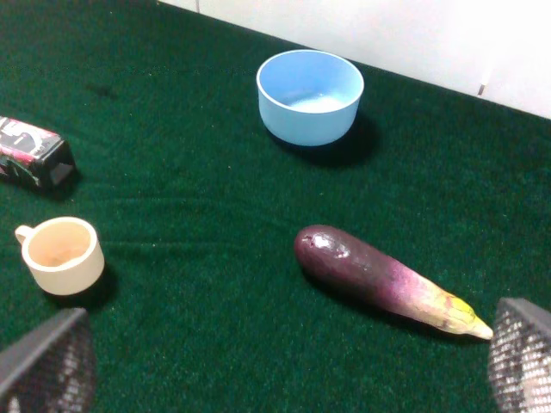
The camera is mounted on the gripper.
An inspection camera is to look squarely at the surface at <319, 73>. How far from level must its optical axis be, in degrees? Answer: about 14°
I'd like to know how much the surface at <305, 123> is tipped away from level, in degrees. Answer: about 82°
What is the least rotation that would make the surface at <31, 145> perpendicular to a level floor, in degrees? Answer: about 89°
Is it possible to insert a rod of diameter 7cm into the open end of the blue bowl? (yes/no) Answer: yes
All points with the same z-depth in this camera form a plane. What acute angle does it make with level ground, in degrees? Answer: about 43°
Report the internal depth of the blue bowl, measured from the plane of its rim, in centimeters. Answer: about 5cm
